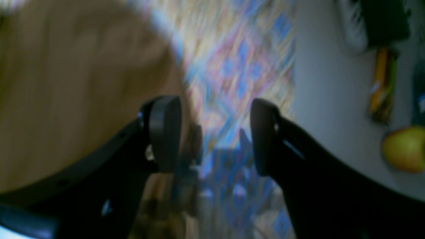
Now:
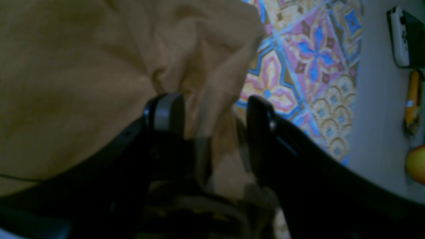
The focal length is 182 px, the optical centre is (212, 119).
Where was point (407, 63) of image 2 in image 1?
[363, 46]
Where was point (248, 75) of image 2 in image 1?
hidden
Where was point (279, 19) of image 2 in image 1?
[198, 43]
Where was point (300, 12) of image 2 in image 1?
[221, 33]
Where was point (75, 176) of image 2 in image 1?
on the gripper
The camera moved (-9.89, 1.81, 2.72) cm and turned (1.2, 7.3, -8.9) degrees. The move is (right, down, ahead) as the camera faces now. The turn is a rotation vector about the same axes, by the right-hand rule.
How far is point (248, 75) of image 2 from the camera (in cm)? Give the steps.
In image 1: hidden, so can't triangulate
Depth by eye ≈ 17.1 cm
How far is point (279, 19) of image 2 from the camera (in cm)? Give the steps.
In image 1: (198, 43)
Lens distortion: small
With the camera's turn undone = (198, 43) rotated by (-1.2, -7.3, 8.9) degrees = (186, 43)
Parallax in x = 186 − 279 = -93 px
Pixels from centre = 186 − 212 = -26 px
Depth = (focal length × move right − pixels from centre × move ahead) ÷ parallax = (182 × (-9.89) − (-26) × 2.72) ÷ (-93) = (-1799.98 − (-70.72)) ÷ (-93) = -1729.26 ÷ (-93) = 18.6 cm
